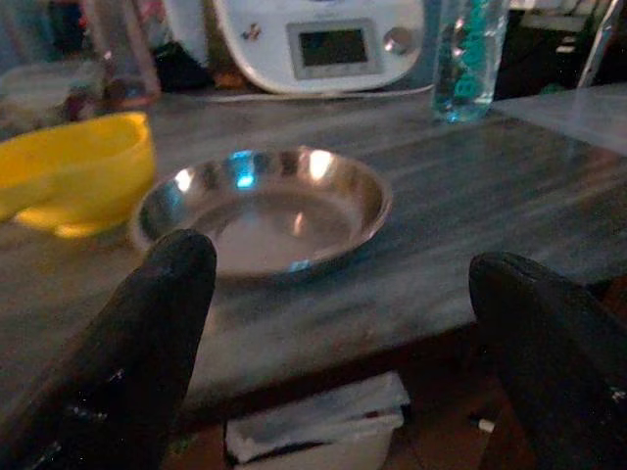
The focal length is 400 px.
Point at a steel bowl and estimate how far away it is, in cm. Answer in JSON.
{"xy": [281, 214], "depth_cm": 28.1}
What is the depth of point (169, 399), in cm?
7.4
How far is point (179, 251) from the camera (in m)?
0.084
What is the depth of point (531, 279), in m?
0.079
